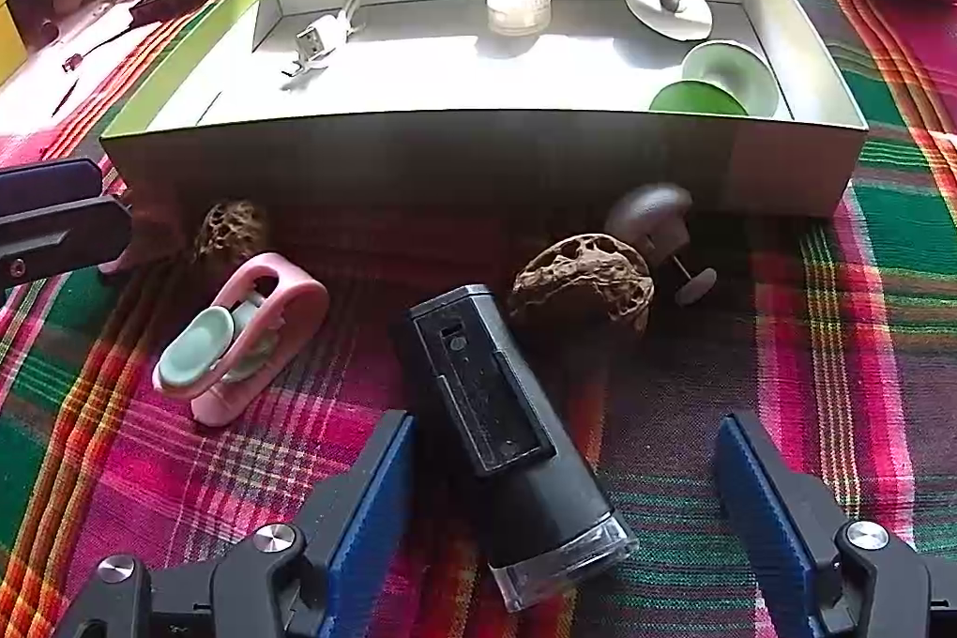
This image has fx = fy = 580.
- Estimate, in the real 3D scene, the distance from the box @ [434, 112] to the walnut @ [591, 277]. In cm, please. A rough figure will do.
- 6 centimeters.
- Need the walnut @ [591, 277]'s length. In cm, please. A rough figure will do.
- 3 centimeters.
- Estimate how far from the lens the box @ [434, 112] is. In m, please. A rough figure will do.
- 0.14 meters.
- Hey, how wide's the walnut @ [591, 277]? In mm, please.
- 20 millimeters.
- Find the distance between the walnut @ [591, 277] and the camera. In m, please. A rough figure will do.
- 0.12 meters.
